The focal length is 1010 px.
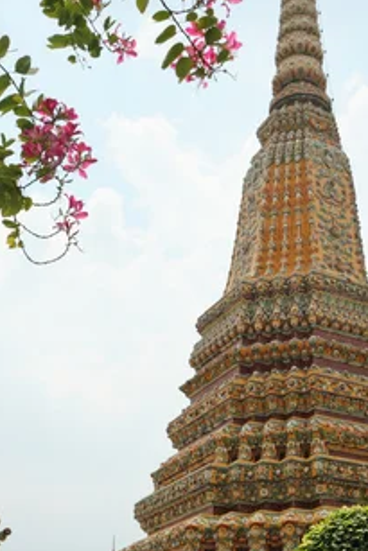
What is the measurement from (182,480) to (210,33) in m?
15.6

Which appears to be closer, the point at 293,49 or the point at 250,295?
the point at 250,295

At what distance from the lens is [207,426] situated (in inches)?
801

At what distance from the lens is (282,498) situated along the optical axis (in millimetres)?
17494

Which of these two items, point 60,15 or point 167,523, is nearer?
point 60,15

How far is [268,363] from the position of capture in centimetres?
2038

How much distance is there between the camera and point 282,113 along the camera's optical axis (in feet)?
83.0

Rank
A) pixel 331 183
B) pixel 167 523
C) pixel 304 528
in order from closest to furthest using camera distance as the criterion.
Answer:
pixel 304 528 < pixel 167 523 < pixel 331 183

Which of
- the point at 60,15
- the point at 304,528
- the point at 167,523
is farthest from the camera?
the point at 167,523

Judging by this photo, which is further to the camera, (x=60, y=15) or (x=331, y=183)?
(x=331, y=183)

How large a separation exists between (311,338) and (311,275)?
5.15 ft

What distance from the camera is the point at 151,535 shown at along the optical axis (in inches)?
763

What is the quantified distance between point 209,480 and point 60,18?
47.6 feet

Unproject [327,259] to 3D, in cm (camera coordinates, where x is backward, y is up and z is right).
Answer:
(-2192, 35, 313)

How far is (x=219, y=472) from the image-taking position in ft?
59.8

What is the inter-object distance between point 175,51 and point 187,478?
1532 cm

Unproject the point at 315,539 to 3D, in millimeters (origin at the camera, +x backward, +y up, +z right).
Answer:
(-6560, -1705, 849)

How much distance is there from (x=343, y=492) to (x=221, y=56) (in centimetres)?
1383

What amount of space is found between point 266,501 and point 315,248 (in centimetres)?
643

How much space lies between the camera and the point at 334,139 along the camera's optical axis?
24993 millimetres

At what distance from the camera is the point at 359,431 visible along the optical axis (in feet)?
60.7

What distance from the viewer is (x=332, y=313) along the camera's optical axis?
20562 millimetres

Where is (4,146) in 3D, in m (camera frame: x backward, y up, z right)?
(-4.60, 0.59, -0.81)
